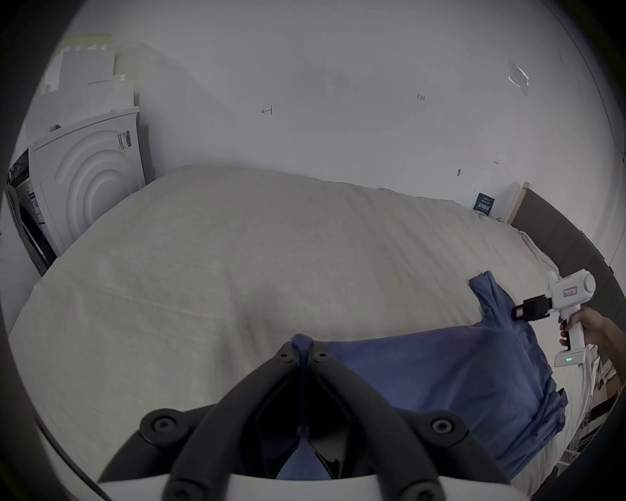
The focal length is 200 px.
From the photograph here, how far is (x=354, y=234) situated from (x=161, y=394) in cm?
46.1

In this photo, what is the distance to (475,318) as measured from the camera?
300mm

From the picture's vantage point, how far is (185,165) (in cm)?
78.3

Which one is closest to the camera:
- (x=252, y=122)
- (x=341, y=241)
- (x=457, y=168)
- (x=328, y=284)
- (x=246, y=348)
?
(x=246, y=348)

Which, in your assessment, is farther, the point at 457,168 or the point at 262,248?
the point at 457,168

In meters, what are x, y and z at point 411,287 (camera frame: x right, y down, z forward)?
(0.185, 0.068, 0.345)

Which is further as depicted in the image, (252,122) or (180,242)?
(252,122)

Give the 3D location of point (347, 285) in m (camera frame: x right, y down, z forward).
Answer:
(0.057, 0.059, 0.326)

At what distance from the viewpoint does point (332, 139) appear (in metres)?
0.762

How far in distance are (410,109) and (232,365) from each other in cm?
102.4

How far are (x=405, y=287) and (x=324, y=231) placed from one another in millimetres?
211

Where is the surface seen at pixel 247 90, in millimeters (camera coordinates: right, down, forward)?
(-254, -651, 615)

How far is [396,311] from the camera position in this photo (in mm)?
296

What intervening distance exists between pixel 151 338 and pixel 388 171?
992 millimetres

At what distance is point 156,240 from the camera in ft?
1.096

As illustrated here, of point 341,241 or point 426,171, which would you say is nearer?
point 341,241

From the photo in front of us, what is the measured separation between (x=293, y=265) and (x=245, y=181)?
1.451 ft

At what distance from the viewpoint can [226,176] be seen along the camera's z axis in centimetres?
66.7

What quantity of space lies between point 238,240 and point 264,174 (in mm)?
454

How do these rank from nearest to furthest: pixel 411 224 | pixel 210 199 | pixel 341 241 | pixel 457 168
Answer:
pixel 341 241 < pixel 210 199 < pixel 411 224 < pixel 457 168

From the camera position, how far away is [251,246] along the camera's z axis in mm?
369

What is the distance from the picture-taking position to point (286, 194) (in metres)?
0.593

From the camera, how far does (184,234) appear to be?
1.197ft
